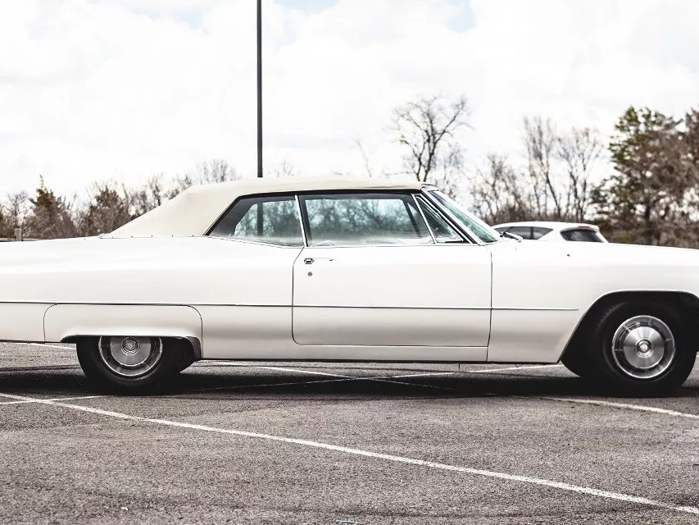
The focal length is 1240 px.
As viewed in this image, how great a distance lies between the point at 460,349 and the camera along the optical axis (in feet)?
28.9

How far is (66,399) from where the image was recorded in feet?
28.4

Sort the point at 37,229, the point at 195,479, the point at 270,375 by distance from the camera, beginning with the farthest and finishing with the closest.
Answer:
the point at 37,229, the point at 270,375, the point at 195,479

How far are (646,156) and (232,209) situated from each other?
52910 mm

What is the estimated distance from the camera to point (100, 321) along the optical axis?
8.79 metres

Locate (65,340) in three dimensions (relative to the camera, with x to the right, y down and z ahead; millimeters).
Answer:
(-2050, 564, 8901)

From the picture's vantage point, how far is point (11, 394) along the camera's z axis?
9006 millimetres

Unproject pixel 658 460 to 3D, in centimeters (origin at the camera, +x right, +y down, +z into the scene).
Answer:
(164, 105, 659)

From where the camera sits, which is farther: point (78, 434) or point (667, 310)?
point (667, 310)

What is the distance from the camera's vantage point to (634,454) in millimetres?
6775

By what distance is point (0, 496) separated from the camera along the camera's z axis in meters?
5.40

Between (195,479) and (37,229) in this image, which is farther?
(37,229)

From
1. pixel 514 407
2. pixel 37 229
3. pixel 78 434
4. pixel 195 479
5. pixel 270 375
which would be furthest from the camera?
pixel 37 229

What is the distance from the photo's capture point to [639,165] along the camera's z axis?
200 ft

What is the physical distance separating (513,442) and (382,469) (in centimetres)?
116

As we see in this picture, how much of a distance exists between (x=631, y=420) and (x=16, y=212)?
1723 inches

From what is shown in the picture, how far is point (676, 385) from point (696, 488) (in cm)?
341

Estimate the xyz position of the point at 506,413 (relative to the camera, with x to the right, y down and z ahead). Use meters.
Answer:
(1.04, 1.01, 8.26)

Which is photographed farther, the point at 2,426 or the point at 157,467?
the point at 2,426

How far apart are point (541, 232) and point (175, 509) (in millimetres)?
16646

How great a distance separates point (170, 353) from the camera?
897cm

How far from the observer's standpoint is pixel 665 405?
28.6 feet

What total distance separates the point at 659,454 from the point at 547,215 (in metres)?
56.9
